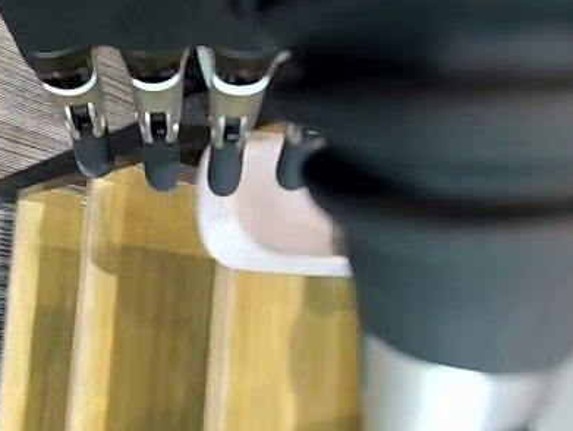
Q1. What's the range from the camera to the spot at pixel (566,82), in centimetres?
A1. 5.9 centimetres

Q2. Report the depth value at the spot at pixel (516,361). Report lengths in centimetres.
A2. 9.2 centimetres

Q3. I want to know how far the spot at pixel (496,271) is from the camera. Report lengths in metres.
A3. 0.076 metres

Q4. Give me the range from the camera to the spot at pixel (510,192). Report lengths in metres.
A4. 0.067 metres

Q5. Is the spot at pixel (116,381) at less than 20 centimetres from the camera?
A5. nope

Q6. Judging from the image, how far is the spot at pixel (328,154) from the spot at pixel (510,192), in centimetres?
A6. 2.7 centimetres

